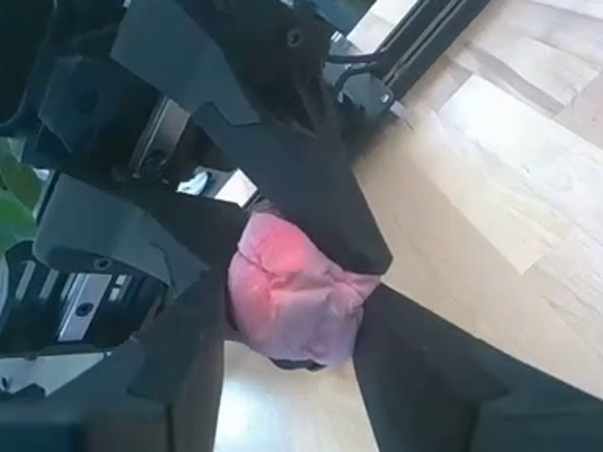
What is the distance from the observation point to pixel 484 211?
0.414m

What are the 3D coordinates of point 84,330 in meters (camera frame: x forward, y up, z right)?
(0.178, -0.038, -0.079)

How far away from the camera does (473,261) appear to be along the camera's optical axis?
400 millimetres

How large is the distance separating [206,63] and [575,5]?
1.412 feet

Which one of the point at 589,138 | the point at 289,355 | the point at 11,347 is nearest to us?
the point at 289,355

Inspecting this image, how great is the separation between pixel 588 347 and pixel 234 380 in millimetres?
356

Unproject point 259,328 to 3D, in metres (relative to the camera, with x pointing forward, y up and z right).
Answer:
(0.097, -0.019, -0.008)

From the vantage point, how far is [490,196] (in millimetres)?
414

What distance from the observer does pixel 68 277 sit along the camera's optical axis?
6.70 inches

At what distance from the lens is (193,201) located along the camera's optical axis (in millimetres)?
147

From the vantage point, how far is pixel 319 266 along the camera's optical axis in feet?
0.324

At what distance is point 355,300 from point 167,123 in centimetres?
8.7

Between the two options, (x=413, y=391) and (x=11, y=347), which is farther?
(x=11, y=347)

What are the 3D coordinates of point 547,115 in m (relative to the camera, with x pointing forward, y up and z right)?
(0.409, 0.086, 0.188)

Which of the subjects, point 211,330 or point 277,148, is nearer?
point 211,330

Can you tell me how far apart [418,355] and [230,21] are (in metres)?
0.092

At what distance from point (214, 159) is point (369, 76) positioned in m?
0.421

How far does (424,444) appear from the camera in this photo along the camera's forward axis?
75 mm

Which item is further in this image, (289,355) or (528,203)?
(528,203)

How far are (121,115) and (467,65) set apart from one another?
435mm

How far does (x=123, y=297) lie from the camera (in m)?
0.186

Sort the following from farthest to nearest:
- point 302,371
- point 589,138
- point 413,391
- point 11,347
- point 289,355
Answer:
1. point 302,371
2. point 589,138
3. point 11,347
4. point 289,355
5. point 413,391

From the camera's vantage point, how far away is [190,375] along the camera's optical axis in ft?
0.212
